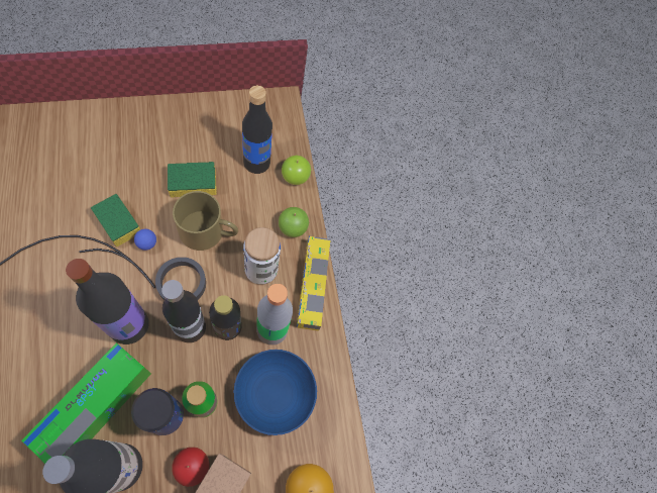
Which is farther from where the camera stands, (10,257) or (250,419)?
(10,257)

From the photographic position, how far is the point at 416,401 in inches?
70.91

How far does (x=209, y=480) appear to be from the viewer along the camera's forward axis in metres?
0.761

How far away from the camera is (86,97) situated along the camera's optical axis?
3.639ft

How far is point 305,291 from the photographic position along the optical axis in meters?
0.966

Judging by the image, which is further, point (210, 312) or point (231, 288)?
point (231, 288)

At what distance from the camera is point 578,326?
6.580ft

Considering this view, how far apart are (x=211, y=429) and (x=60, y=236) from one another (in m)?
0.488

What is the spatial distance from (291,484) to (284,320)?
10.43 inches

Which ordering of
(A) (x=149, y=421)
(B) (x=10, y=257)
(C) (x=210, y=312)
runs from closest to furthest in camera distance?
1. (A) (x=149, y=421)
2. (C) (x=210, y=312)
3. (B) (x=10, y=257)

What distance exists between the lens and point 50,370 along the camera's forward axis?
879 mm

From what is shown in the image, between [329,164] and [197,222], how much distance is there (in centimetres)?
119.2

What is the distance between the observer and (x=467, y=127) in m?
2.325

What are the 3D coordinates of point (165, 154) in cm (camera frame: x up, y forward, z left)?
(20.4, 108.7, 36.2)

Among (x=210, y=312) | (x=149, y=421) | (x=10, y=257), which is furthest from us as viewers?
(x=10, y=257)

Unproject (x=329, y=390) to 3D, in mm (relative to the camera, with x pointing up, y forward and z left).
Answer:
(-269, 936, -1)

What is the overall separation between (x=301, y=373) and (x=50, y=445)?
42.7 centimetres

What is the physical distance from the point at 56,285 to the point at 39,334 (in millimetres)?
98

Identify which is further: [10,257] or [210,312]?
[10,257]

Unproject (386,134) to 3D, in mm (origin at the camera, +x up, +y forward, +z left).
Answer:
(498, 2248, -253)

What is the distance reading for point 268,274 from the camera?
3.115ft

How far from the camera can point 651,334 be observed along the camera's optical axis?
80.12 inches

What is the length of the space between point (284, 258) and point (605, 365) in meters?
1.528
